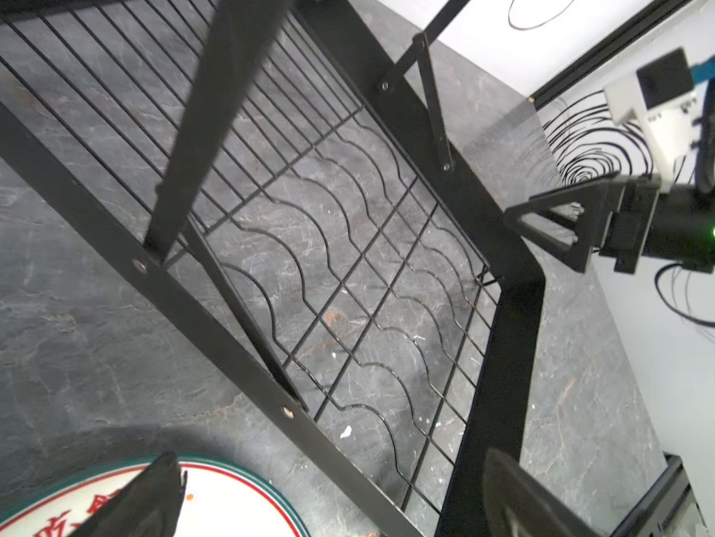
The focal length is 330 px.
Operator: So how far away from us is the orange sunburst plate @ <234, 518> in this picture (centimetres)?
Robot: 16.8
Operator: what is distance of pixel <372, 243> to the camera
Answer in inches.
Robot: 11.6
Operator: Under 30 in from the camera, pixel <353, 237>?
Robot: yes
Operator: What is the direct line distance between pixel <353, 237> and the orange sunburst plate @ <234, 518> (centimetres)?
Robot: 20.6
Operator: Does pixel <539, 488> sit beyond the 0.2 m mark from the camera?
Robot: no
